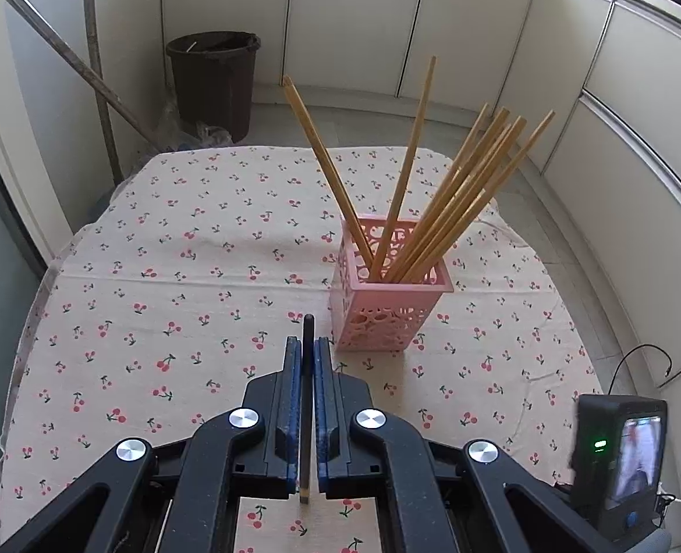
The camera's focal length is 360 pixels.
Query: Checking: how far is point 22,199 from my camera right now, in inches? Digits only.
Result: 10.2
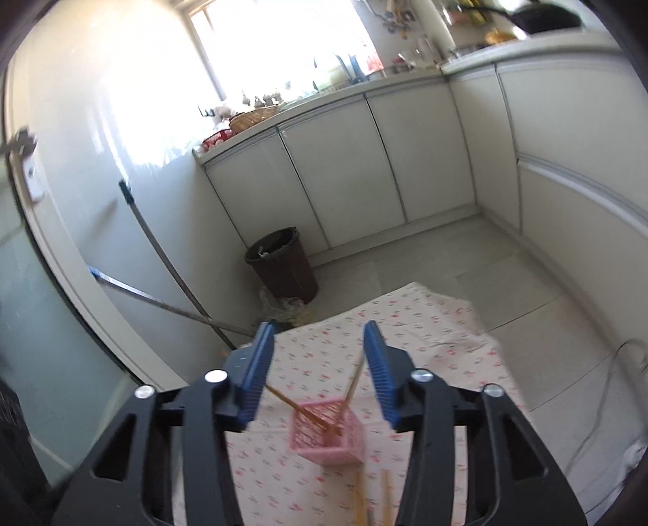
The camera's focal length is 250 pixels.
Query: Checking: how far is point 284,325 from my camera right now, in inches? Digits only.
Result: 35.3
